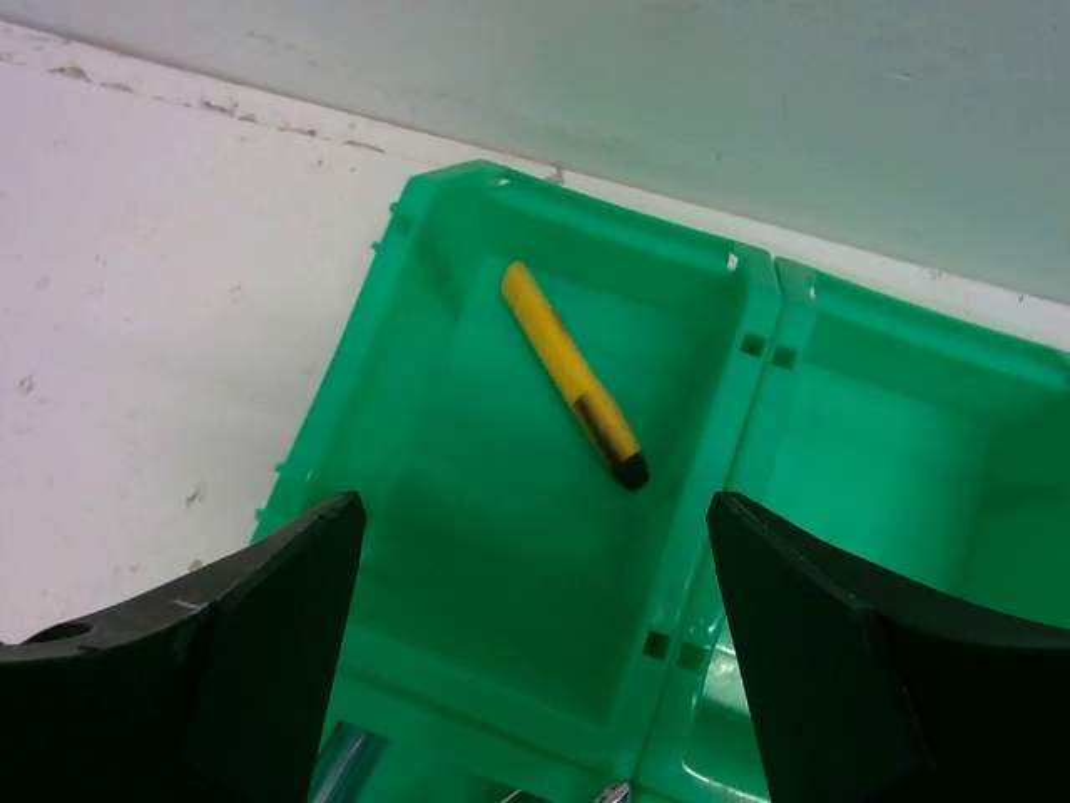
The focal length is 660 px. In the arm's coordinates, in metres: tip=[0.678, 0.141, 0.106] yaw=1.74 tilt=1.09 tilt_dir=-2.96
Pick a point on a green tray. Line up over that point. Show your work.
Green tray: at (522, 594)
Going straight down, the gripper lands at: (540, 536)
Offset right in the picture ≈ -0.007 m
Offset up in the picture ≈ -0.021 m
Picture right, in the arm's axes = (cos(yaw), sin(yaw)) = (cos(1.74), sin(1.74)) = (-0.168, 0.986)
Picture up, in the arm's axes = (-sin(yaw), cos(yaw)) = (-0.986, -0.168)
Move = offset right × picture right + offset up × picture up = -0.007 × (-0.168, 0.986) + (-0.021) × (-0.986, -0.168) = (0.022, -0.003) m
Goal = tip + move = (0.678, 0.141) + (0.022, -0.003) = (0.700, 0.138) m
Length of the move = √(0.022² + (-0.003)²) = 0.022 m
Lined up already (within 0.02 m)? 0.022 ≥ 0.02, so no
